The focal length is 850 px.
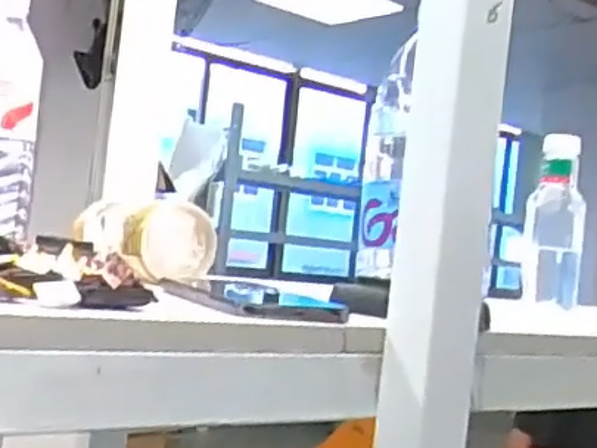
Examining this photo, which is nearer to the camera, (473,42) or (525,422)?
(473,42)

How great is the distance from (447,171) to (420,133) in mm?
31

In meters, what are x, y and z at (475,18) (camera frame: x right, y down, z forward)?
(0.102, -0.119, 0.490)

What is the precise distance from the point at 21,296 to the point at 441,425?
244mm

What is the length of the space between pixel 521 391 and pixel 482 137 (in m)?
1.367

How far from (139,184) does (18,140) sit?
0.714 ft

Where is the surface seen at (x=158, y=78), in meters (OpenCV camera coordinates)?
(-0.141, -0.146, 0.853)

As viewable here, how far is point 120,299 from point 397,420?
0.180 metres

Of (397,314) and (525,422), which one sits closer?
(397,314)

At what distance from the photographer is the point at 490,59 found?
19.45 inches

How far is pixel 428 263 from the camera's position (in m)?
0.491

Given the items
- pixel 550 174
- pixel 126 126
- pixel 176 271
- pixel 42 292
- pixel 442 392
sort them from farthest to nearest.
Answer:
1. pixel 550 174
2. pixel 126 126
3. pixel 176 271
4. pixel 442 392
5. pixel 42 292

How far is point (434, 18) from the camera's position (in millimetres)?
503

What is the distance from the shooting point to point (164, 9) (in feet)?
2.793

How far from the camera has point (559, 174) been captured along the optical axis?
93.1 centimetres

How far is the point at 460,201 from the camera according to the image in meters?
0.489

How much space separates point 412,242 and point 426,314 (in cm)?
4.5

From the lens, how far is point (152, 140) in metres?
0.852

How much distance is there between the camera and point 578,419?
165.1 centimetres

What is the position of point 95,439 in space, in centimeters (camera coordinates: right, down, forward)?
(-19.7, 20.9, 82.2)

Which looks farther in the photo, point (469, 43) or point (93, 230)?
point (93, 230)

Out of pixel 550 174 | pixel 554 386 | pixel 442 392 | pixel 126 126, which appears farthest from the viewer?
pixel 554 386

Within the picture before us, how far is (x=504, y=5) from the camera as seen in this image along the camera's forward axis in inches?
19.56
